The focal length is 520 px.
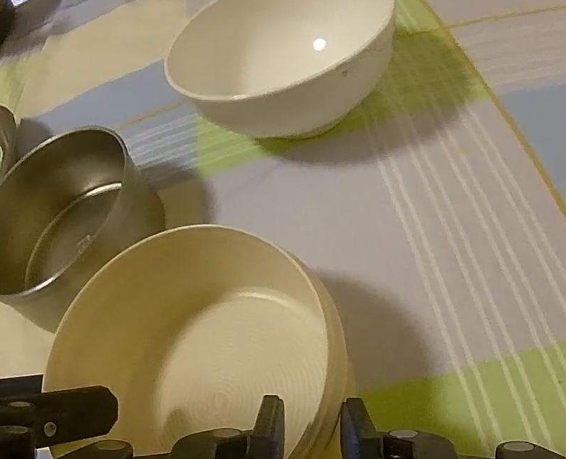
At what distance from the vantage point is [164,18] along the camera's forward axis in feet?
1.46

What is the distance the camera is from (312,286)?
156 mm

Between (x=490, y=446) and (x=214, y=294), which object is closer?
(x=490, y=446)

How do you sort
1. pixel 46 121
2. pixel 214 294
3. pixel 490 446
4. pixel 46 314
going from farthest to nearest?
pixel 46 121
pixel 46 314
pixel 214 294
pixel 490 446

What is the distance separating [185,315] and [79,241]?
0.13m

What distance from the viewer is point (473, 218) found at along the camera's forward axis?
9.13 inches

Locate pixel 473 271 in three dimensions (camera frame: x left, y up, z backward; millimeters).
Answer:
(-82, -17, -217)

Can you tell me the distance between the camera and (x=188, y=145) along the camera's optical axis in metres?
0.32

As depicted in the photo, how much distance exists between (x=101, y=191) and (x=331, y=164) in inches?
5.68

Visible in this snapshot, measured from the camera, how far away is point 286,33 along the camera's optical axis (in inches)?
11.76

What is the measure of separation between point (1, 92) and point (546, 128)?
49.8cm

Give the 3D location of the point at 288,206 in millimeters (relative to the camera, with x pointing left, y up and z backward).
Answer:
(-3, 12, -270)

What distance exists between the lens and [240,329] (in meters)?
0.20

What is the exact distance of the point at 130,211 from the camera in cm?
25.0

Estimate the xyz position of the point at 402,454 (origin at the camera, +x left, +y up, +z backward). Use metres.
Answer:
(-0.022, -0.042, -0.091)

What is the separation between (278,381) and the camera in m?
0.18

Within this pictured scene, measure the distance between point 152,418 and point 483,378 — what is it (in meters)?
0.13

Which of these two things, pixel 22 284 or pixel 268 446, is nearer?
pixel 268 446

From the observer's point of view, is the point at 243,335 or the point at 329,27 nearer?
the point at 243,335

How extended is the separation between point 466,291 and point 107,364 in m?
0.15

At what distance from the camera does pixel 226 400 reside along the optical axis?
18.4 centimetres

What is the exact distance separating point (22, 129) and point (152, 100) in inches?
5.54

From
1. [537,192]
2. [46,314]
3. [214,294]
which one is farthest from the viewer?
[46,314]
